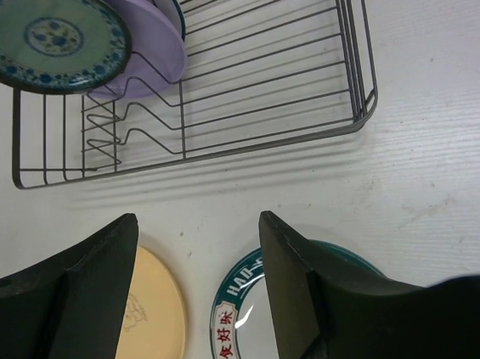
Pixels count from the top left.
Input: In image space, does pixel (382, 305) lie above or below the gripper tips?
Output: Below.
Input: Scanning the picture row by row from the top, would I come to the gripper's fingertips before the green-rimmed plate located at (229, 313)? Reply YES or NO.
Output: YES.
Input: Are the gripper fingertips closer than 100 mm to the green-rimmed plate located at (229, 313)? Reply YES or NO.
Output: NO.
